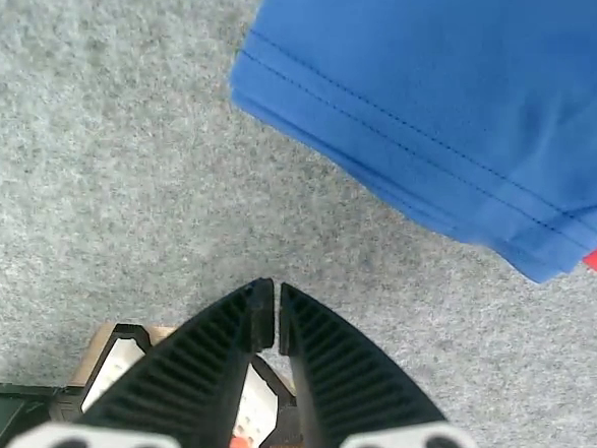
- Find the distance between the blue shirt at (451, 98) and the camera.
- Roughly 0.135 m from the viewpoint.
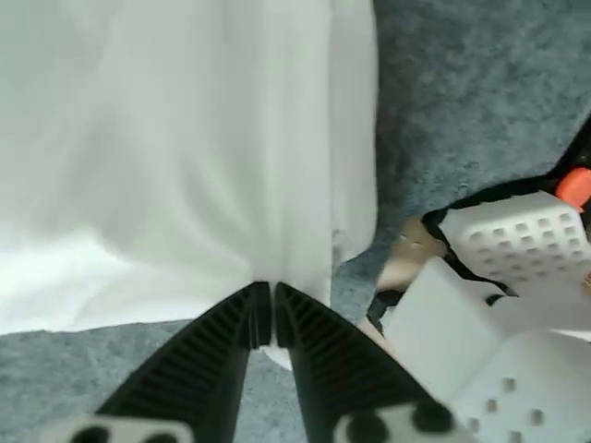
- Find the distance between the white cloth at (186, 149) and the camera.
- Roughly 0.152 m from the viewpoint.
